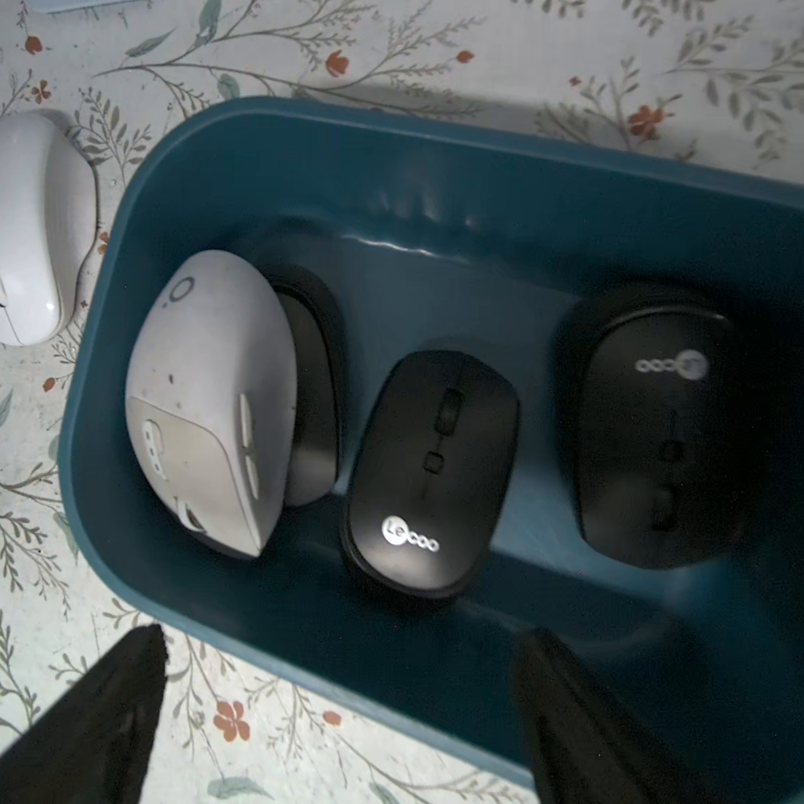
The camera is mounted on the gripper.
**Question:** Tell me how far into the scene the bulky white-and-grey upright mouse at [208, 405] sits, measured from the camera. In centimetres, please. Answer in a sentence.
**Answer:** Measured from the camera, the bulky white-and-grey upright mouse at [208, 405] is 13.8 cm away.

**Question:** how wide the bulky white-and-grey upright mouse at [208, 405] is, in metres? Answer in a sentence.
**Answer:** The estimated width of the bulky white-and-grey upright mouse at [208, 405] is 0.059 m.

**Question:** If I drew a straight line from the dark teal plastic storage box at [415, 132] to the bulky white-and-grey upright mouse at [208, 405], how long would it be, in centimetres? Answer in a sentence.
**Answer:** The actual distance between the dark teal plastic storage box at [415, 132] and the bulky white-and-grey upright mouse at [208, 405] is close to 9.8 cm.

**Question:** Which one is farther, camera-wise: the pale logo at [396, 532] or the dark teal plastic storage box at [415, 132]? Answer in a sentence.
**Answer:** Of the pale logo at [396, 532] and the dark teal plastic storage box at [415, 132], the more remote from the camera is the pale logo.

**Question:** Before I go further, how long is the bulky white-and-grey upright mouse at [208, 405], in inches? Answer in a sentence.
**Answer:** The longest side of the bulky white-and-grey upright mouse at [208, 405] is approximately 3.8 in.

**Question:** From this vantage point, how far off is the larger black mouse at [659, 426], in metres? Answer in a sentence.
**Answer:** Looking through the camera, the larger black mouse at [659, 426] is about 0.149 m away.

